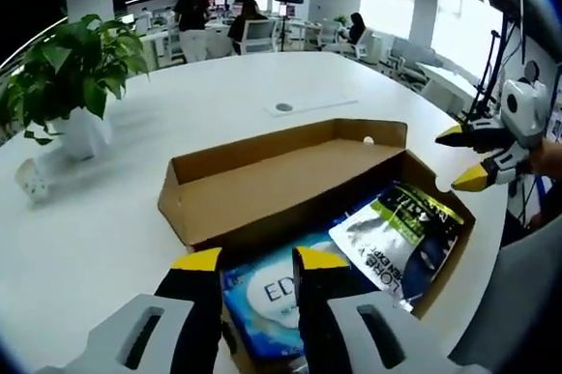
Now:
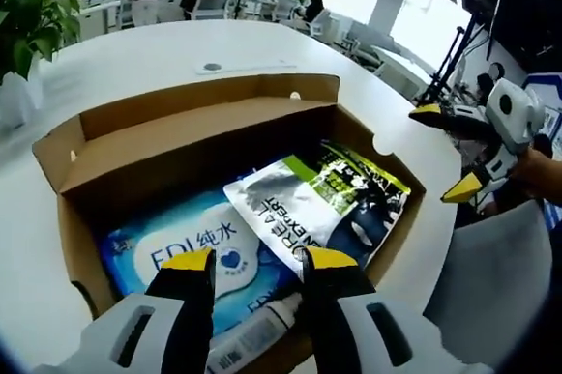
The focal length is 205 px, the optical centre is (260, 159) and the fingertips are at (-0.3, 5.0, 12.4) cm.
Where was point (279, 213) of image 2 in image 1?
[371, 248]
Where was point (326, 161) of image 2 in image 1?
[400, 202]
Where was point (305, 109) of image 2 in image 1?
[383, 159]
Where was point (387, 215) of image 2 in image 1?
[446, 243]
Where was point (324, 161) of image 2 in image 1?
[398, 202]
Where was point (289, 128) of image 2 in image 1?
[370, 175]
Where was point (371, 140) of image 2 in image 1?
[434, 181]
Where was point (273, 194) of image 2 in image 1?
[365, 234]
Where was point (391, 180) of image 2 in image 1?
[448, 213]
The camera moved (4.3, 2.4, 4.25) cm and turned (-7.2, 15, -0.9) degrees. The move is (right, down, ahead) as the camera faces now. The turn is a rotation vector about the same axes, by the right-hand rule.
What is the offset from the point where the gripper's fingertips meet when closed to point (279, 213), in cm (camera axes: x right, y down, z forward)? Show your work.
In image 1: (371, 248)
Lens distortion: too large to triangulate
Depth ≈ 14.7 cm
Right of the camera = (x − centre x) × depth / focal length = (279 − 260) × 14.7 / 205 = 1.4 cm
Down from the camera = (y − centre y) × depth / focal length = (213 − 159) × 14.7 / 205 = 3.9 cm
From the fingertips = (right, down, depth) − fingertips = (1.4, 3.9, 14.7) − (-0.3, 5.0, 12.4) = (1.7, -1.1, 2.3) cm
Is that point where the fingertips would close? no
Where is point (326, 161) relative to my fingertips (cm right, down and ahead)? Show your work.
In image 1: (400, 202)
Lens distortion: too large to triangulate
Depth ≈ 19.9 cm
Right of the camera ≈ 6.6 cm
Down from the camera ≈ 0.2 cm
From the fingertips = (right, down, depth) − fingertips = (6.6, 0.2, 19.9) − (-0.3, 5.0, 12.4) = (6.9, -4.8, 7.5) cm
Is that point where the fingertips would close? no
